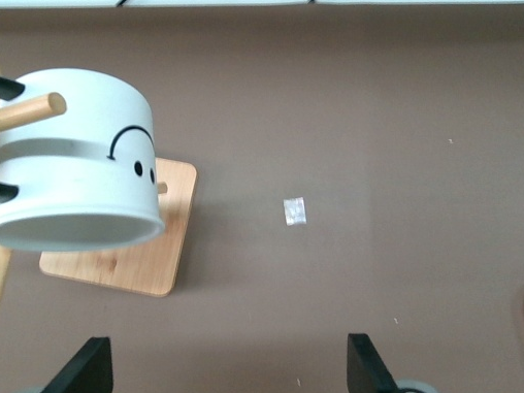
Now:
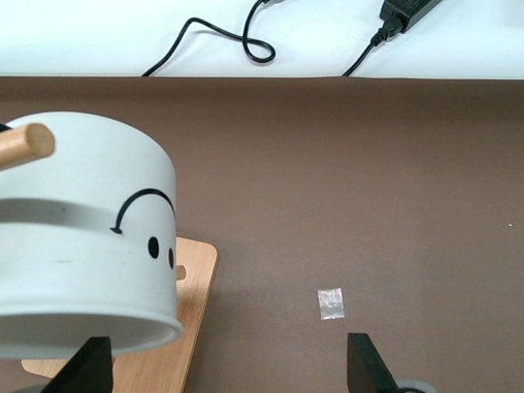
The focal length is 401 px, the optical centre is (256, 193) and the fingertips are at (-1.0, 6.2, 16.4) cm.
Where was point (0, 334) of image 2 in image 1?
[37, 231]
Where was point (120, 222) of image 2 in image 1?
[113, 151]
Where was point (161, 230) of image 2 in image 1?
[143, 156]
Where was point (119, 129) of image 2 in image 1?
[104, 80]
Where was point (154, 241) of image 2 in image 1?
[138, 164]
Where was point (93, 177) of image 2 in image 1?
[89, 120]
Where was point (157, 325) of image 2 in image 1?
[145, 222]
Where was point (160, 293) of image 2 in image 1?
[146, 200]
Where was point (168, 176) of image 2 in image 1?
[146, 114]
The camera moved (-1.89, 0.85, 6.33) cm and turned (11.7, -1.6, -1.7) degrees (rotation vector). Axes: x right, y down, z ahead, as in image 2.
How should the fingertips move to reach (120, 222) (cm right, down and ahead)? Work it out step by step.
Match in image 1: (113, 151)
Lens distortion: small
Corrected for the turn = (113, 151) rotated by (-11.7, 1.6, 1.7) degrees = (126, 229)
Disparity in y = 229 - 222 = 7 px, too small to triangulate
Estimated depth ≈ 15.2 cm
Right of the camera = (x - centre x) × depth / focal length = (120 - 256) × 15.2 / 401 = -5.2 cm
Down from the camera = (y - centre y) × depth / focal length = (222 - 193) × 15.2 / 401 = 1.1 cm
From the fingertips = (right, down, depth) - fingertips = (-5.2, 1.1, 15.2) - (-1.0, 6.2, 16.4) = (-4.2, -5.1, -1.2) cm
Between the fingers? no
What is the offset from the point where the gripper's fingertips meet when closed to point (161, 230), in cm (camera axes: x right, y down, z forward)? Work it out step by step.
Match in image 1: (143, 156)
Lens distortion: small
Corrected for the turn = (143, 156) rotated by (-11.7, 1.6, 1.7) degrees = (155, 235)
Disparity in x = 155 - 161 = -6 px, too small to triangulate
Estimated depth ≈ 16.9 cm
Right of the camera = (x - centre x) × depth / focal length = (161 - 256) × 16.9 / 401 = -4.0 cm
Down from the camera = (y - centre y) × depth / focal length = (230 - 193) × 16.9 / 401 = 1.6 cm
From the fingertips = (right, down, depth) - fingertips = (-4.0, 1.6, 16.9) - (-1.0, 6.2, 16.4) = (-3.0, -4.6, 0.5) cm
Between the fingers? no
